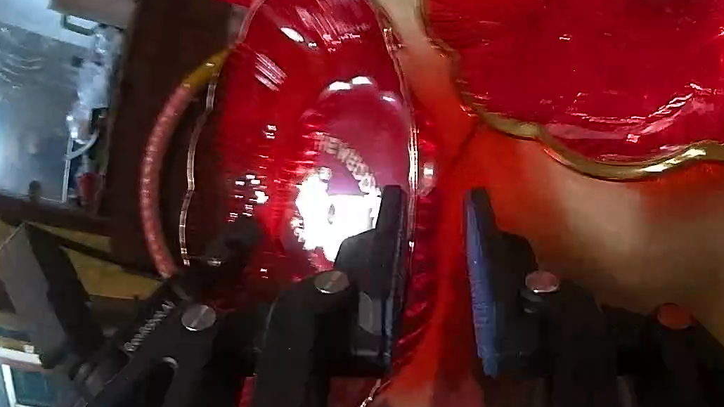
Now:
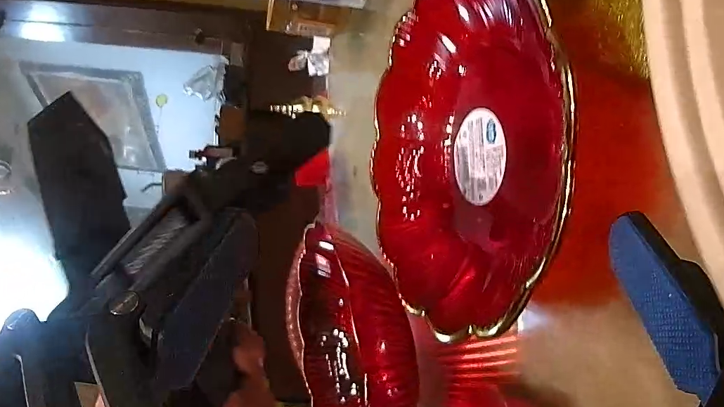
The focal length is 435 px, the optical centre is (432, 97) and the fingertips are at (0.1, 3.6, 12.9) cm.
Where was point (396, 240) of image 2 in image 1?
[466, 8]
